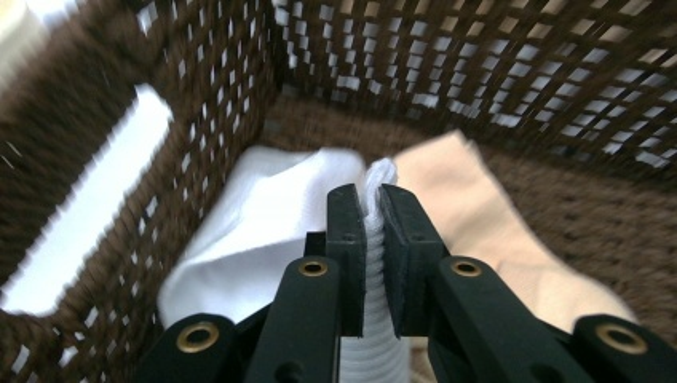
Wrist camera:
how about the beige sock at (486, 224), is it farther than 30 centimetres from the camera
no
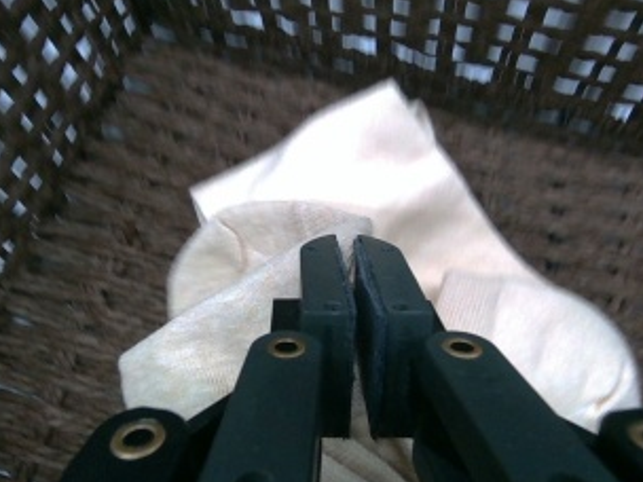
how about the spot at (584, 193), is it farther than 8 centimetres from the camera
yes
